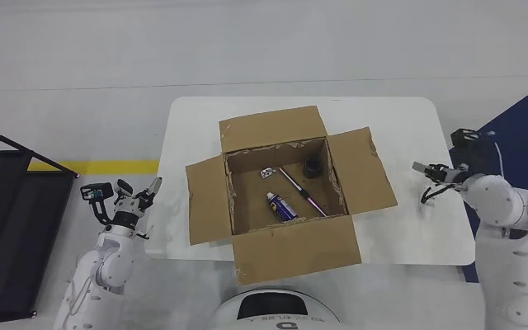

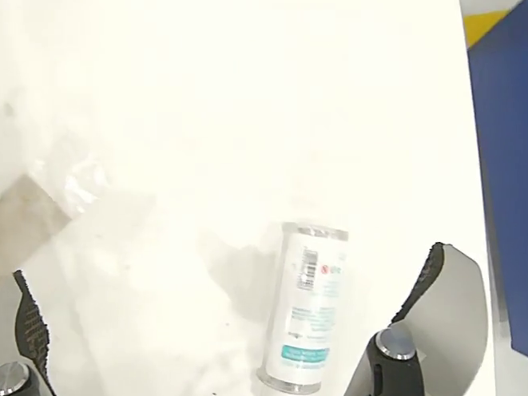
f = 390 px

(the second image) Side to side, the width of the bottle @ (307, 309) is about 3.6 cm.
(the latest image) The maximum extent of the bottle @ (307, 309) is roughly 9.4 cm.
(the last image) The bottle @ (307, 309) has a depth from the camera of 20.8 cm.
